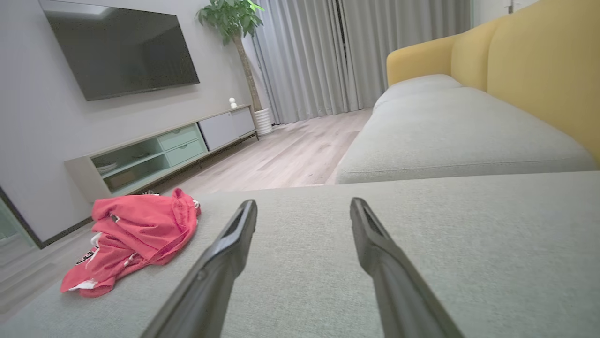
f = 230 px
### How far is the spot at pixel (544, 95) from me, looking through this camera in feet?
2.1 feet

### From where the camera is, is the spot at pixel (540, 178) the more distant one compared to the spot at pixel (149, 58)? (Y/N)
N

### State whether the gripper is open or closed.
It is open.

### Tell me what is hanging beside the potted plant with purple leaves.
Grey curtains; the plant's leaves are green.

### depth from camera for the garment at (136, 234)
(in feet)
1.2 feet

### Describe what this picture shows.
A gripper is over a grey upholstered surface with a crumpled red garment on it, in a living room with a yellow-backed sofa, a wall-mounted TV, a low cabinet, a potted plant and grey curtains.

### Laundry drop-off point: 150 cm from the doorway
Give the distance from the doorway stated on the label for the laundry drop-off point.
150 cm

